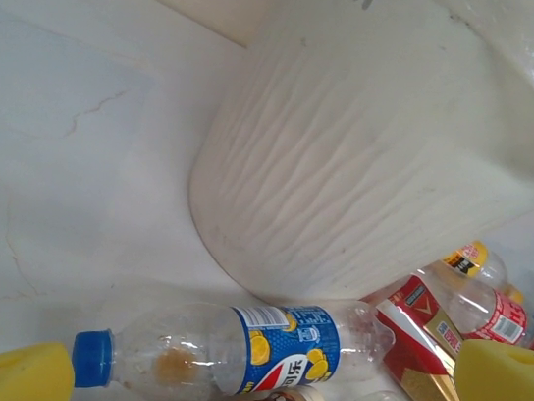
[request] Is the blue-capped bottle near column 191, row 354 left of the claw? Yes or no?
[reply] yes
[request] If the camera-carrying gripper advances 5 cm, do the fingertips travel past the point even with the blue-capped bottle? Yes or no?
[reply] no
